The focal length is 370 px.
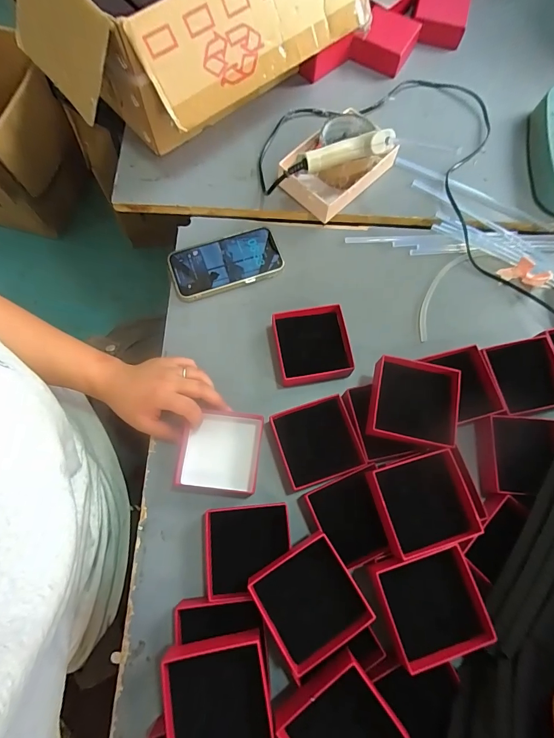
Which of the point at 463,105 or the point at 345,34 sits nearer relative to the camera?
the point at 345,34

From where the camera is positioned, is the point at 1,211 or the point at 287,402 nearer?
the point at 287,402

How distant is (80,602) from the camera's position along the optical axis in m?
0.426

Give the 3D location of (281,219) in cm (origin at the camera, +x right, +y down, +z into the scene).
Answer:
(0.7, -21.7, 55.3)

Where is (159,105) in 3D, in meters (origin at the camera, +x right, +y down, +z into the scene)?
(-0.154, -0.341, 0.497)

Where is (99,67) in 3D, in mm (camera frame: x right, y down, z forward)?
(-203, -341, 437)

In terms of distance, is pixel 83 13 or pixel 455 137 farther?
pixel 455 137

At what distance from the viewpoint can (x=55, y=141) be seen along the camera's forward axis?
1.288 metres

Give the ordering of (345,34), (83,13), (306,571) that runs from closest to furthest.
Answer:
(306,571), (83,13), (345,34)

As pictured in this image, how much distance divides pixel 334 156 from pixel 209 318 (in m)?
0.254

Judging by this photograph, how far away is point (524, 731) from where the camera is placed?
28.2 centimetres

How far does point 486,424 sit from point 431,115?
514mm

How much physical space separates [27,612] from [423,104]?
813mm

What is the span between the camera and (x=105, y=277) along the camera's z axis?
1.471 meters

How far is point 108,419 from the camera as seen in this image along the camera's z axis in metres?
0.521

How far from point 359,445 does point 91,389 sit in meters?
0.316

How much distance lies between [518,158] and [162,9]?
1.737 ft

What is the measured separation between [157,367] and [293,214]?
11.76 inches

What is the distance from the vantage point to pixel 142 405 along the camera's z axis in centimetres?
41.7

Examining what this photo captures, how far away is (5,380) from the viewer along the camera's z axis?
0.961 feet

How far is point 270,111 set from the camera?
616mm

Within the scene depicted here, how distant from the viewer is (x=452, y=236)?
0.540 meters

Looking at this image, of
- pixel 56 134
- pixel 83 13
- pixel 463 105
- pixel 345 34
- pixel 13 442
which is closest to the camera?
pixel 13 442
